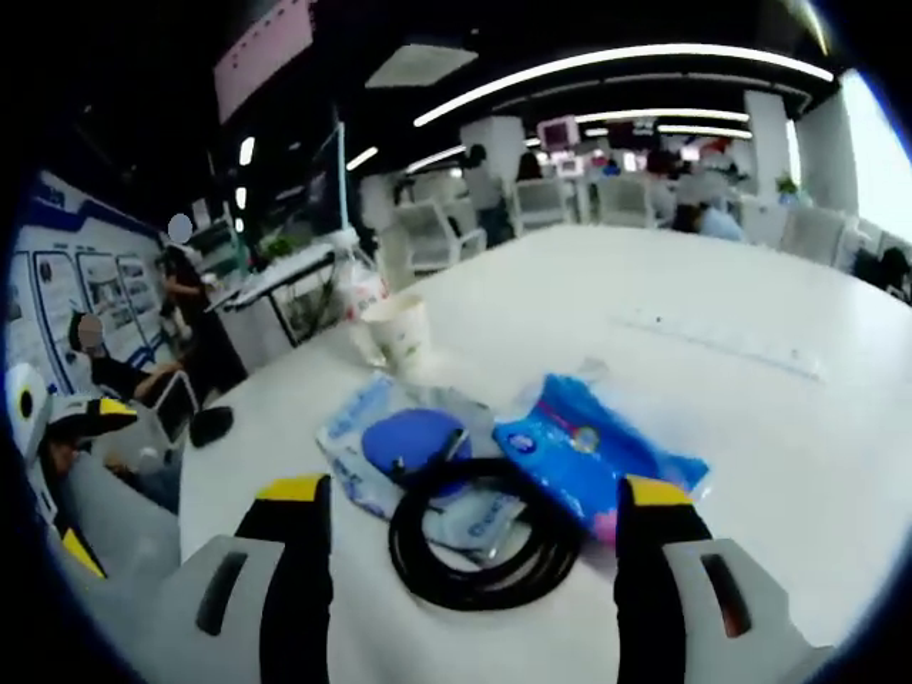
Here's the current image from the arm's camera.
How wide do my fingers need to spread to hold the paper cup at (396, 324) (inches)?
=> 2.5 inches wide.
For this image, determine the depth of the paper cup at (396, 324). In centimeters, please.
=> It's 30.5 centimeters away.
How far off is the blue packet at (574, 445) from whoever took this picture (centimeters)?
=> I'd estimate 18.3 centimeters.
